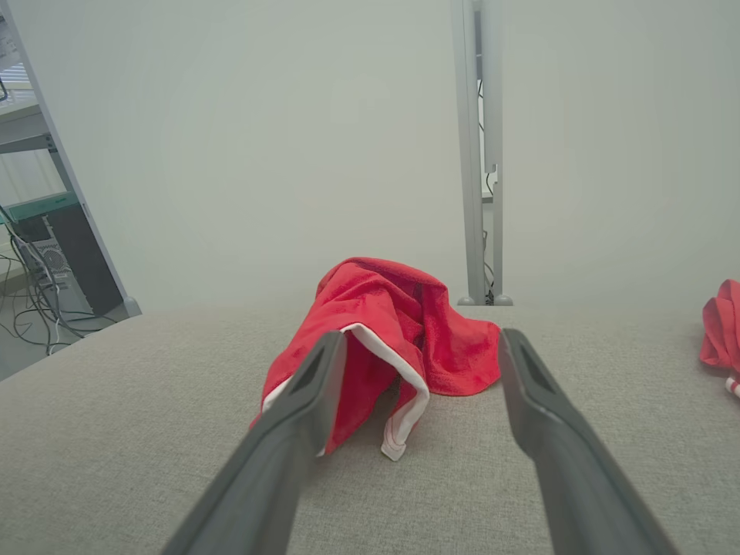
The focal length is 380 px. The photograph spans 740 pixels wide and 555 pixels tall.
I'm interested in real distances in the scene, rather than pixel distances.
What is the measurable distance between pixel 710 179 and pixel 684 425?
54.7 cm

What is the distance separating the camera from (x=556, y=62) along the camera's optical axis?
595 mm

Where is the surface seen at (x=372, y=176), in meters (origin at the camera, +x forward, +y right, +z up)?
(0.769, 0.007, 0.196)

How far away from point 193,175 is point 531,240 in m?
0.75

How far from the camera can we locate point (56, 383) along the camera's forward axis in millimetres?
442

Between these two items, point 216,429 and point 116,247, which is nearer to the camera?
point 216,429

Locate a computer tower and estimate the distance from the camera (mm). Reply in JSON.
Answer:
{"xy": [73, 263], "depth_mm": 1695}

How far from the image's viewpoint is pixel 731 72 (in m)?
0.51

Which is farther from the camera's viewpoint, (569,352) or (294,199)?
(294,199)

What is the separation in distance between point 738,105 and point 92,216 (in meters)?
1.40

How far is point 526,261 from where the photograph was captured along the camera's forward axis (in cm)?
72.9

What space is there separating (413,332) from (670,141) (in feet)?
1.91

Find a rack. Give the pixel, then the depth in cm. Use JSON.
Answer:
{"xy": [1, 142], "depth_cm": 116.3}

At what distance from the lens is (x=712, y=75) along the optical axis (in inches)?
20.38

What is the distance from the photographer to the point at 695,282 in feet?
2.03

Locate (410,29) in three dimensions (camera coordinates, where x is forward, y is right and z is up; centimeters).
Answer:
(65.6, 6.8, 41.1)

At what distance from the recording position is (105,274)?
6.018 feet

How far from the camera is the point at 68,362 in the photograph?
19.46 inches

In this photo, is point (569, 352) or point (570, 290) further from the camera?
point (570, 290)
